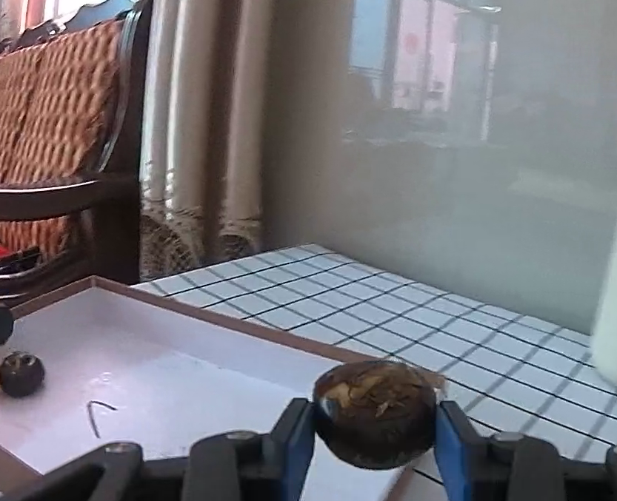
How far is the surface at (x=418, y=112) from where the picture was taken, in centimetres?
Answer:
The camera is 66.9 centimetres from the surface at (x=418, y=112).
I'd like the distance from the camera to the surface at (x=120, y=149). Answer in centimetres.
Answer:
The depth is 89.3 centimetres.
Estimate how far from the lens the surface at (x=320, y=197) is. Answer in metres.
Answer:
The camera is 0.800 metres from the surface at (x=320, y=197).
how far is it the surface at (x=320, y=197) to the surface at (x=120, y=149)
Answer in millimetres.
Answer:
About 364 millimetres apart.
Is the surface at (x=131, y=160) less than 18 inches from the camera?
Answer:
no
